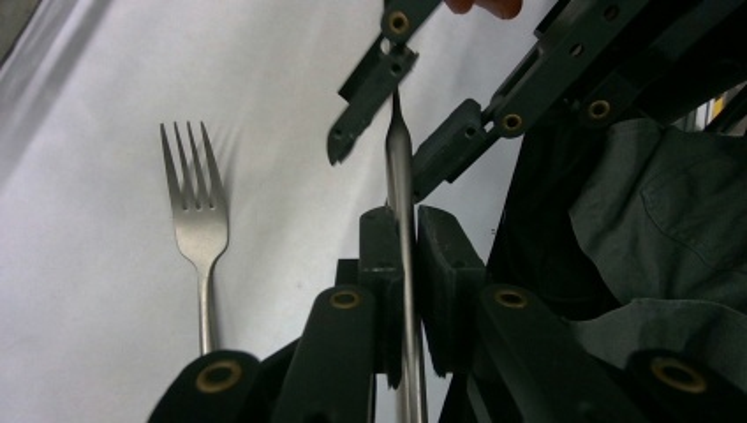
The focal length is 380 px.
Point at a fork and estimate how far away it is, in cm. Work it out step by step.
Position in the image: (198, 207)
Edge pixels: (176, 240), (228, 231)
Size in pixels = √((228 - 176)² + (240 - 231)²) = 53 px
Physical size ≈ 2.3 cm
Distance = focal length · physical size / size in pixels = 380 · 2.3 / 53 = 16.5 cm
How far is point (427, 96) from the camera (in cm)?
21.3
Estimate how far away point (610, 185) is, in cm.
27.8
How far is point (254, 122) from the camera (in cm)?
19.2
